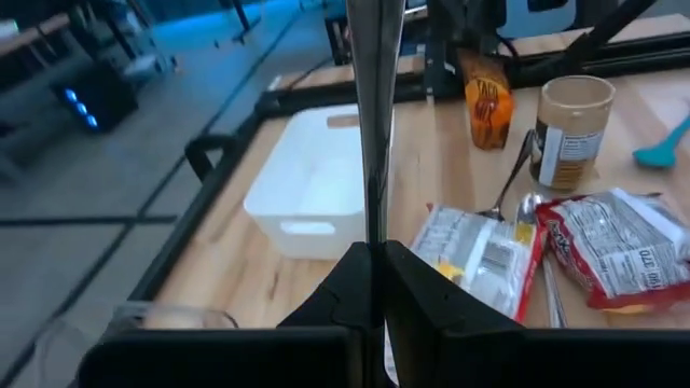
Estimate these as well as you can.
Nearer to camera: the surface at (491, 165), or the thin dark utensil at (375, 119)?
thin dark utensil at (375, 119)
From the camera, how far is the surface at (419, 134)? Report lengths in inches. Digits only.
20.3
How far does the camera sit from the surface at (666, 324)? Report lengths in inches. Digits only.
10.3
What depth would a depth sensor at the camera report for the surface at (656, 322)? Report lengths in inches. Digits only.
10.4
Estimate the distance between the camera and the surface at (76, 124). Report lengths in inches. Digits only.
126.2
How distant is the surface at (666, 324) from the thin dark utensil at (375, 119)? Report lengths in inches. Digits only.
12.4
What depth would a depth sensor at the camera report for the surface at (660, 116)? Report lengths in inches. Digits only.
16.6
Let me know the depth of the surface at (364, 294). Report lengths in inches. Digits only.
2.8
